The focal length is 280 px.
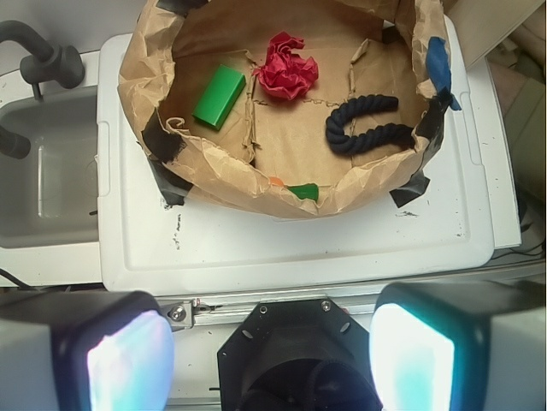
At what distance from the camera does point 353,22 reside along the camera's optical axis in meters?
0.295

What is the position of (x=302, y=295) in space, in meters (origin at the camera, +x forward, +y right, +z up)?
(0.280, 0.042, -0.086)

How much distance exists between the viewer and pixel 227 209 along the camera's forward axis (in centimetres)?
29.0

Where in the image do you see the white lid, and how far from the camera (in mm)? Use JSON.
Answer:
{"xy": [291, 248], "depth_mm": 284}

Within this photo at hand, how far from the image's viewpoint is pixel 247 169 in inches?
6.58

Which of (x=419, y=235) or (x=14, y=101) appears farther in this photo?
(x=14, y=101)

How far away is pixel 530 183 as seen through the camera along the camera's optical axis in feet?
1.280

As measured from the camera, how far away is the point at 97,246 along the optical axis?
30.3 centimetres

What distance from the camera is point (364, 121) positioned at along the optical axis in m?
0.289

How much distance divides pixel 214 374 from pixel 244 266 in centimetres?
11.2

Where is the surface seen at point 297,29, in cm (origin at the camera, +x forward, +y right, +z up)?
(30.1, 4.1, 19.8)

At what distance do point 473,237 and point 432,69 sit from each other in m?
0.185

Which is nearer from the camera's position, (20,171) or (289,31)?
(289,31)

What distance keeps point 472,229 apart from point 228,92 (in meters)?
0.287

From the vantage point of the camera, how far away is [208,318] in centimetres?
28.1

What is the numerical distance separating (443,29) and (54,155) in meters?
0.478

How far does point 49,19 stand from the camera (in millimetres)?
283
